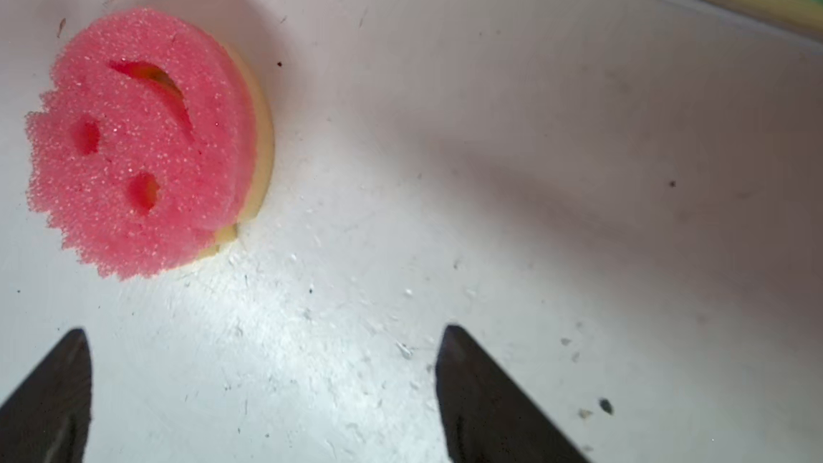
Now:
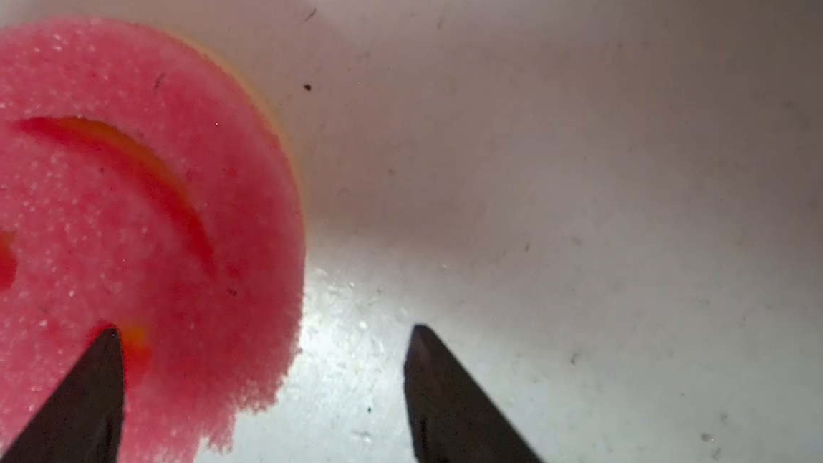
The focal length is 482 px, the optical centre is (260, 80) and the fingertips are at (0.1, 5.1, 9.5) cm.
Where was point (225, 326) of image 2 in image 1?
[195, 173]
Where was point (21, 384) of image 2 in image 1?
[93, 204]
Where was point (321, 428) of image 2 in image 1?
[279, 301]
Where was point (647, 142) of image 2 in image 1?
[503, 100]
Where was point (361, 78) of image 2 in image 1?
[312, 58]
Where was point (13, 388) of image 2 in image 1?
[90, 207]
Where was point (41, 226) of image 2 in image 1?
[113, 117]
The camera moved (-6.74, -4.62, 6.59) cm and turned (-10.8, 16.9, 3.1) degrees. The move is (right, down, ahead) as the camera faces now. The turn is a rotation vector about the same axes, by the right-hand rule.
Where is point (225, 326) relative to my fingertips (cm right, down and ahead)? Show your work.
Same point in image 1: (195, 173)
Lens distortion: small
Corrected for the turn = (195, 173) rotated by (10.8, -16.9, -3.1) degrees = (45, 92)
Disparity in y = 92 - 326 = -234 px
Pixels from centre = 92 - 80 = 12 px
Depth = (focal length * move down - pixels from centre * move ahead) / disparity = (482 * (-4.62) - 12 * 6.59) / (-234) = (-2226.84 - 79.08) / (-234) = -2305.92 / (-234) = 9.9 cm
Right of the camera ~ -0.7 cm
Down from the camera ~ 4.7 cm
Offset = (right, down, depth) - fingertips = (-0.7, 4.7, 9.9) - (0.1, 5.1, 9.5) = (-0.8, -0.4, 0.4) cm
Between the fingers? yes
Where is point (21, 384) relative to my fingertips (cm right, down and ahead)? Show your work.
Same point in image 1: (93, 204)
Lens distortion: small
Corrected for the turn = (93, 204) rotated by (10.8, -16.9, -3.1) degrees = (-75, 136)
Disparity in y = 136 - 384 = -248 px
Pixels from centre = 136 - 80 = 56 px
Depth = (focal length * move down - pixels from centre * move ahead) / disparity = (482 * (-4.62) - 56 * 6.59) / (-248) = (-2226.84 - 369.04) / (-248) = -2595.88 / (-248) = 10.5 cm
Right of the camera ~ -5.2 cm
Down from the camera ~ 6.2 cm
Offset = (right, down, depth) - fingertips = (-5.2, 6.2, 10.5) - (0.1, 5.1, 9.5) = (-5.3, 1.1, 1.0) cm
Between the fingers? no
